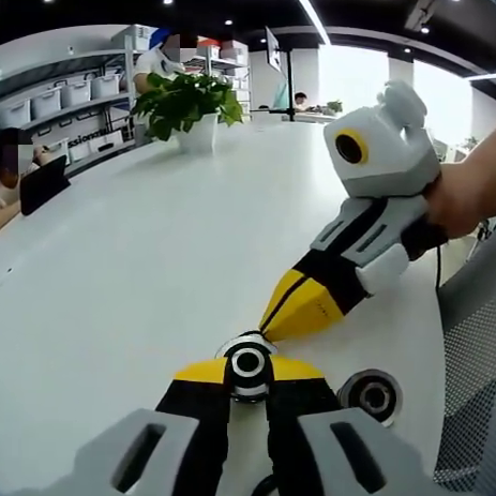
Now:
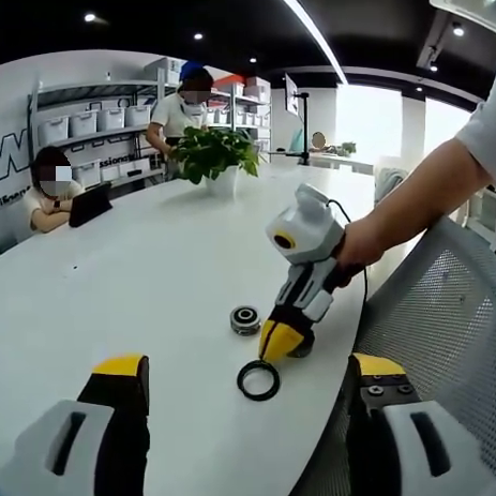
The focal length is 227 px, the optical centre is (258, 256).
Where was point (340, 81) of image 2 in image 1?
[322, 42]
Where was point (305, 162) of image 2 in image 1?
[291, 118]
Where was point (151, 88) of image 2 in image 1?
[119, 58]
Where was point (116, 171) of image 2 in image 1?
[86, 149]
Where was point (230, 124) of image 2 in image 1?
hidden
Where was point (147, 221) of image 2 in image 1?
[102, 192]
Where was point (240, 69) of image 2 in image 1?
[215, 32]
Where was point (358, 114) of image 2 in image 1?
[342, 74]
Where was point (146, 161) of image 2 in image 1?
[118, 133]
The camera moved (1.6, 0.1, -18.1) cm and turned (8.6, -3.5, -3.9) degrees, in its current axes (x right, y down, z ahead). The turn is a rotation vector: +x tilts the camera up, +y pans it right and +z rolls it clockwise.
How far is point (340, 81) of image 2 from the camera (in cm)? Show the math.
Match in image 1: (322, 42)
Lens distortion: too large to triangulate
Depth by eye ≈ 396.4 cm
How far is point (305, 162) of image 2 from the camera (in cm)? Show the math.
Match in image 1: (291, 118)
Lens distortion: too large to triangulate
Depth by eye ≈ 205.7 cm
